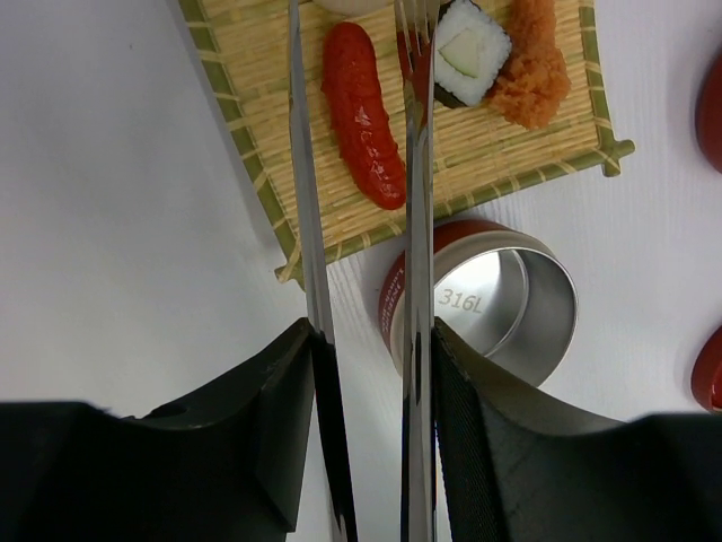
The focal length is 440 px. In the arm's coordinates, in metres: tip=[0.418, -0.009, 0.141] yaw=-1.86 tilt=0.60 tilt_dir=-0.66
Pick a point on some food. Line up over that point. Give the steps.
Food: at (362, 113)
Going straight down, the gripper lands at: (327, 250)
Gap right in the picture ≈ 0.018 m
Gap up in the picture ≈ 0.071 m
Picture right, in the arm's axes = (cos(yaw), sin(yaw)) = (cos(-1.86), sin(-1.86)) = (-0.285, -0.958)
Picture up, in the arm's axes = (-sin(yaw), cos(yaw)) = (0.958, -0.285)
Move = gap right × picture right + gap up × picture up = 0.018 × (-0.285, -0.958) + 0.071 × (0.958, -0.285) = (0.063, -0.037) m
Target = tip + move = (0.418, -0.009) + (0.063, -0.037) = (0.481, -0.046) m
Distance to move = √(0.063² + (-0.037)²) = 0.073 m
Lined up already (within 0.02 m)? 0.073 ≥ 0.02, so no
